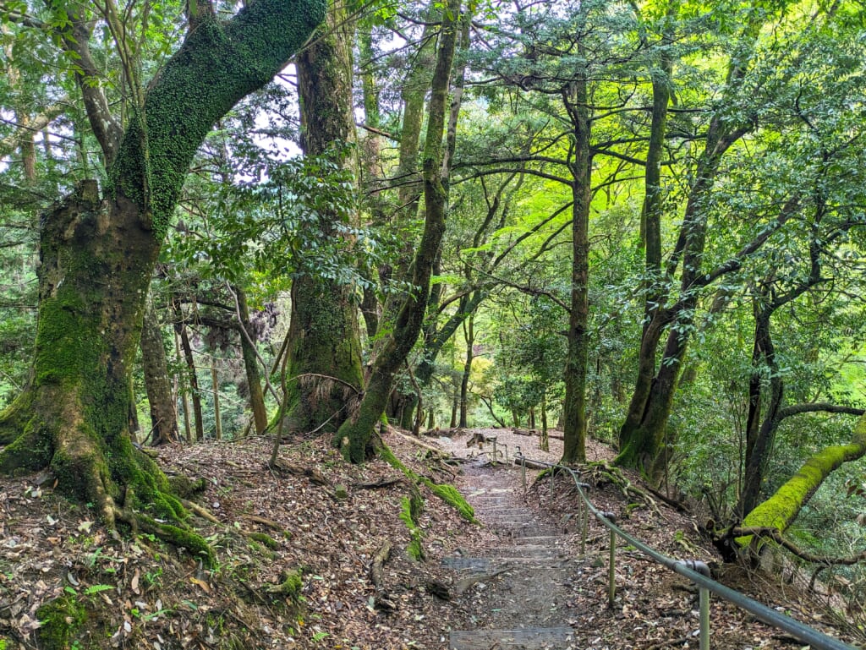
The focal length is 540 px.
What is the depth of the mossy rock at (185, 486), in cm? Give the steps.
Edges: (167, 479), (207, 483)
Real size ≈ 36.2 cm
Size in pixels = sqrt((207 - 167)^2 + (483 - 479)^2) = 40 px
Depth = focal length * real size / size in pixels = 540 * 36.2 / 40 = 488.7 cm
